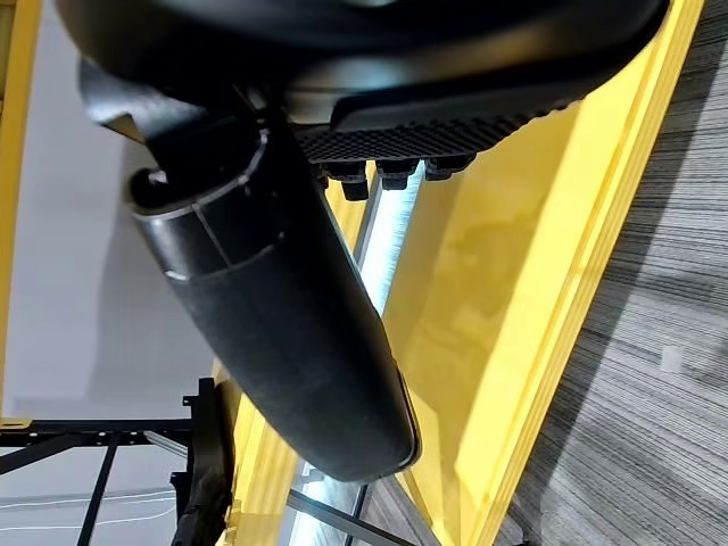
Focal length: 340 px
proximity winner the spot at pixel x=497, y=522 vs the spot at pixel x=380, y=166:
the spot at pixel x=380, y=166
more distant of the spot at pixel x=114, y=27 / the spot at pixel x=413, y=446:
the spot at pixel x=413, y=446
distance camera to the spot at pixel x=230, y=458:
41.9 centimeters
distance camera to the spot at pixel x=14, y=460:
59.5 centimeters
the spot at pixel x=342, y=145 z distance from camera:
8.0 centimeters
